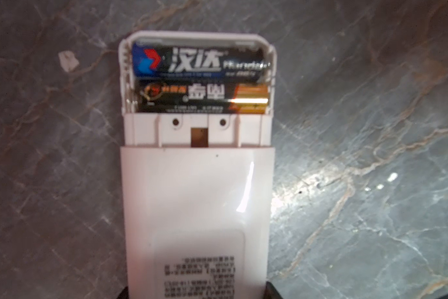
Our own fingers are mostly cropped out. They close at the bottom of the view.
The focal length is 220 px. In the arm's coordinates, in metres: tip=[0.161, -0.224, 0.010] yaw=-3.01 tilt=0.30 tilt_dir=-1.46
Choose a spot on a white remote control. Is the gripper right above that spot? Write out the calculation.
White remote control: at (196, 198)
Going straight down, the gripper lands at: (194, 298)
Offset right in the picture ≈ 0.001 m
Offset up in the picture ≈ 0.045 m
Picture right, in the arm's axes = (cos(yaw), sin(yaw)) = (cos(-3.01), sin(-3.01)) = (-0.991, -0.131)
Picture up, in the arm's axes = (-sin(yaw), cos(yaw)) = (0.131, -0.991)
Move = offset right × picture right + offset up × picture up = 0.001 × (-0.991, -0.131) + 0.045 × (0.131, -0.991) = (0.005, -0.045) m
Goal = tip + move = (0.161, -0.224) + (0.005, -0.045) = (0.166, -0.269) m
Length of the move = √(0.005² + (-0.045)²) = 0.045 m
Lined up (within 0.02 m)? 0.045 ≥ 0.02, so no
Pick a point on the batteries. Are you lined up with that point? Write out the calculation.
Batteries: at (201, 95)
Going straight down, the gripper lands at: (194, 298)
Offset right in the picture ≈ 0.003 m
Offset up in the picture ≈ 0.076 m
Picture right, in the arm's axes = (cos(yaw), sin(yaw)) = (cos(-3.01), sin(-3.01)) = (-0.991, -0.131)
Picture up, in the arm's axes = (-sin(yaw), cos(yaw)) = (0.131, -0.991)
Move = offset right × picture right + offset up × picture up = 0.003 × (-0.991, -0.131) + 0.076 × (0.131, -0.991) = (0.007, -0.076) m
Goal = tip + move = (0.161, -0.224) + (0.007, -0.076) = (0.168, -0.300) m
Length of the move = √(0.007² + (-0.076)²) = 0.076 m
Lined up (within 0.02 m)? 0.076 ≥ 0.02, so no
